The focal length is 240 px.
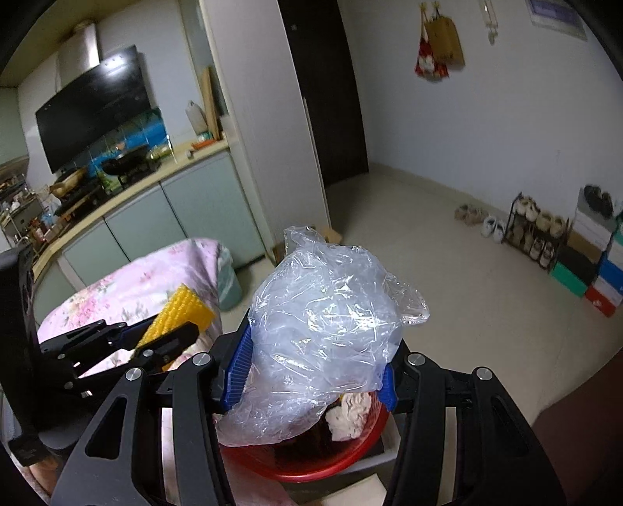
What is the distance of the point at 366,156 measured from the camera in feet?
7.27

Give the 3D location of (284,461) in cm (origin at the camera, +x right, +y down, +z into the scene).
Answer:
(-3.4, 28.0, 23.5)

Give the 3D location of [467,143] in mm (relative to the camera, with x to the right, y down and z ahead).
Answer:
(1098, -781, 1267)

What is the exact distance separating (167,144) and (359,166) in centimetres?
174.7

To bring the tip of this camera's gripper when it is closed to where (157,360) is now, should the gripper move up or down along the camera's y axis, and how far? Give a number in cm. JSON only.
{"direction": "down", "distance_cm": 2.8}

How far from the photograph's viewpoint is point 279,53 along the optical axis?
69.7cm

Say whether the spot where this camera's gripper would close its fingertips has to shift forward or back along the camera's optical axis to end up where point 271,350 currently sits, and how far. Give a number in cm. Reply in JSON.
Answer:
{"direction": "back", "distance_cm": 4.2}

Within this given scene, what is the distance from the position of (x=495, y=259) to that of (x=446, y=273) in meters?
0.36

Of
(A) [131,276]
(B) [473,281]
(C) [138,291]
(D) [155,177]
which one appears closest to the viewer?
(C) [138,291]

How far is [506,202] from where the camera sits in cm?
120.4

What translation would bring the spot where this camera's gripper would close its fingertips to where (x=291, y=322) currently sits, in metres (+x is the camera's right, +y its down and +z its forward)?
(-0.008, -0.011, -0.039)

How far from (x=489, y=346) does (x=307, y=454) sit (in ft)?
2.97

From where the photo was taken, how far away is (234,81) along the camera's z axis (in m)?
0.69

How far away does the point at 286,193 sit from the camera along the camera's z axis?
1048 mm

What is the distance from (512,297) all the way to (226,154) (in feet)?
5.26

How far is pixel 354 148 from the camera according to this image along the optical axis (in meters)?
2.11

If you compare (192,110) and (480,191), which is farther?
(480,191)

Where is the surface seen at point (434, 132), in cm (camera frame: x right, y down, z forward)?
(94.2, -93.0, 145.3)

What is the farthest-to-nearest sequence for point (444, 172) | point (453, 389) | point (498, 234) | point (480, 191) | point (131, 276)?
1. point (444, 172)
2. point (480, 191)
3. point (498, 234)
4. point (131, 276)
5. point (453, 389)

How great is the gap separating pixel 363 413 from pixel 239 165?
1.07m

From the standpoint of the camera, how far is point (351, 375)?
75 millimetres

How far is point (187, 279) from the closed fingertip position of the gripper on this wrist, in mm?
340

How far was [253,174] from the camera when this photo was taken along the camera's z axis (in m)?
0.93

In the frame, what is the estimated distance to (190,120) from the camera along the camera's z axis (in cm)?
124.4

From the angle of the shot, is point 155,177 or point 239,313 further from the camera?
point 239,313

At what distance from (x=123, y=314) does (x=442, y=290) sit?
47.77 inches

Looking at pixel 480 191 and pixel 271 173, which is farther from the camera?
pixel 480 191
